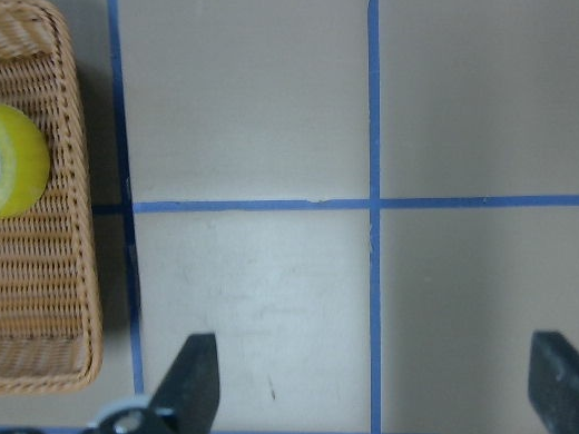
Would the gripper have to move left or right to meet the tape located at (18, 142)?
Left, that's it.
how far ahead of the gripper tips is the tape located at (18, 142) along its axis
It's 11.8 inches.
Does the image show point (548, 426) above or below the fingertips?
Point (548, 426) appears below the fingertips in the image.
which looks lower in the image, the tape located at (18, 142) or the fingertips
In the image, the fingertips appear lower than the tape located at (18, 142).
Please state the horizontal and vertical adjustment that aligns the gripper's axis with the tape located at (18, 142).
Go 11.5 inches left and 1.7 inches up.
